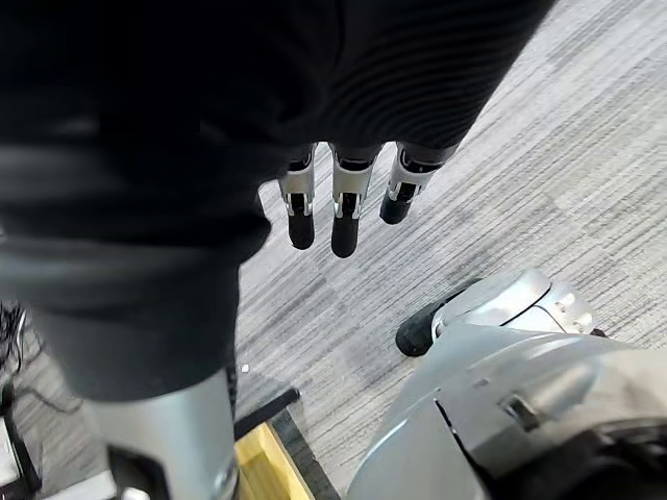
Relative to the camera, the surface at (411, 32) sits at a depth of 50 mm.
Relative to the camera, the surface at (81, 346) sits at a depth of 48 mm.
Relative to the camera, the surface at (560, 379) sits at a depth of 74 mm.
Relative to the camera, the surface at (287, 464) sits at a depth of 499 mm.
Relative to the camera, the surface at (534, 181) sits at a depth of 488 mm.
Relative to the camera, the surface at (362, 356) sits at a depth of 562 mm.
